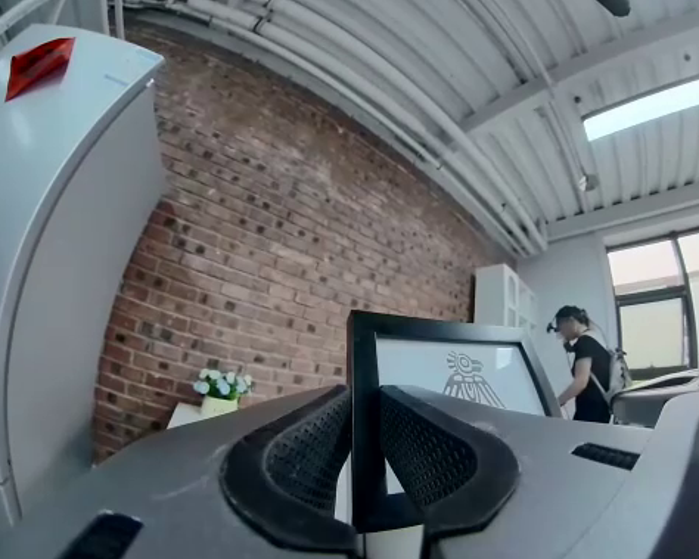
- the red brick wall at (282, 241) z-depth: 96.9 cm
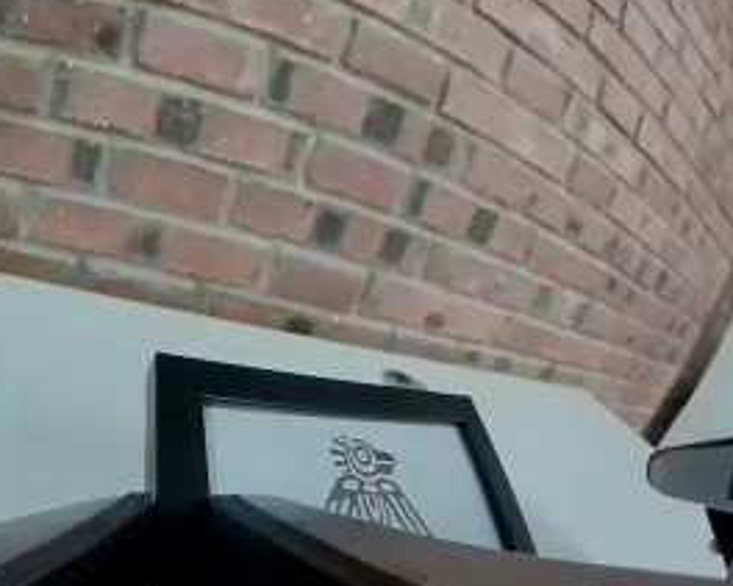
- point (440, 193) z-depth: 48.6 cm
